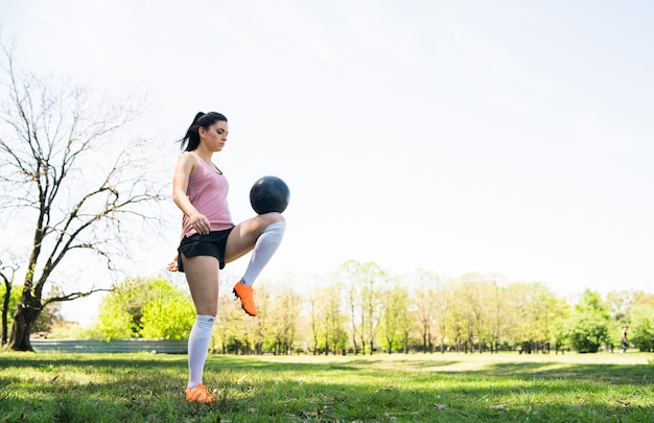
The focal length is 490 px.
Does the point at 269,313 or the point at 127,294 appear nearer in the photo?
the point at 127,294

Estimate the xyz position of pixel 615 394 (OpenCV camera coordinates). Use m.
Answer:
(2.72, 1.72, 4.66)

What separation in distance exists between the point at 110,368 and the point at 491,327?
178 feet

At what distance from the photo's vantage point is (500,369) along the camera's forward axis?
17.0 meters

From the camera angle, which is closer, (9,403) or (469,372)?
(9,403)

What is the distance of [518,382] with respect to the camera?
5.95 metres

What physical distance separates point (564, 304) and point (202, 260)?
2784 inches

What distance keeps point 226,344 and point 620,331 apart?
45274 millimetres

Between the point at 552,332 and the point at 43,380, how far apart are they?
5550 cm

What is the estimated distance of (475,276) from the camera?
195 ft

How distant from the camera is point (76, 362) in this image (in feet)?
37.6

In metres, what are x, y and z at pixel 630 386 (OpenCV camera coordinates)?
(3.42, 1.98, 5.58)

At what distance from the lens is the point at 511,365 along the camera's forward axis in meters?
19.5

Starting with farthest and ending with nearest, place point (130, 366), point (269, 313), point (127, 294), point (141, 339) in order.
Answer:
point (269, 313) > point (141, 339) > point (127, 294) > point (130, 366)

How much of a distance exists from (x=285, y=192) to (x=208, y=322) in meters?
1.24

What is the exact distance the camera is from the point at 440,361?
25.5 metres

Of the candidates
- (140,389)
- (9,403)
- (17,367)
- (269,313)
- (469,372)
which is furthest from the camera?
(269,313)

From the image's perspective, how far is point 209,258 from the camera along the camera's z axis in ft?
13.1

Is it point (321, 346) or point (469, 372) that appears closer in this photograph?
point (469, 372)

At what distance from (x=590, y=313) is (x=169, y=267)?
4899 cm

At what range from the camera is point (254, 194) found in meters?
4.15

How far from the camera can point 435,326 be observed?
59.5m

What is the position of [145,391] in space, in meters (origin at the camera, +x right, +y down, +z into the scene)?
(-1.72, 1.71, 4.70)
